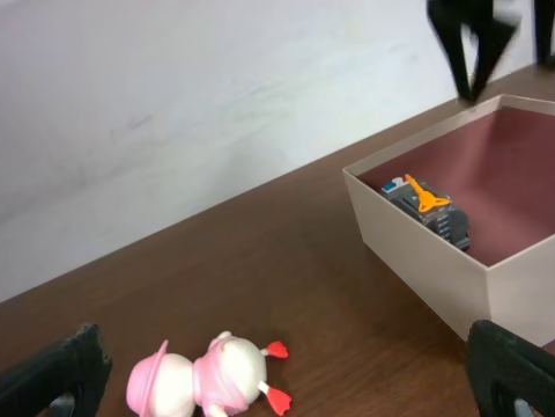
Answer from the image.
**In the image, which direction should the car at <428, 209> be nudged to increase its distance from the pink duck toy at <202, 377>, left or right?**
Right

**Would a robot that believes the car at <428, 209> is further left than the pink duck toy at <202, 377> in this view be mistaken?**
Yes

